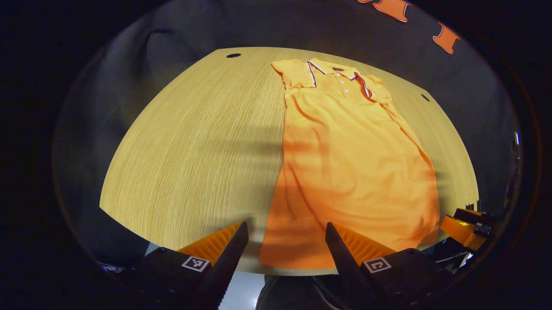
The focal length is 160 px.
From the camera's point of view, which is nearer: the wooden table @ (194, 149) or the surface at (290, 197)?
The surface at (290, 197).
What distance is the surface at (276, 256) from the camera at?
Approximately 5.7 inches.
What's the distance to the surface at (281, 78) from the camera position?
Approximately 13.7 inches.
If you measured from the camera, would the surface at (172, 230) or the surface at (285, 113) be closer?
The surface at (172, 230).
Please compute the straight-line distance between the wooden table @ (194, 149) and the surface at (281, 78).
Approximately 11.0 inches.
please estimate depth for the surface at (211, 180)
Approximately 7.8 inches.
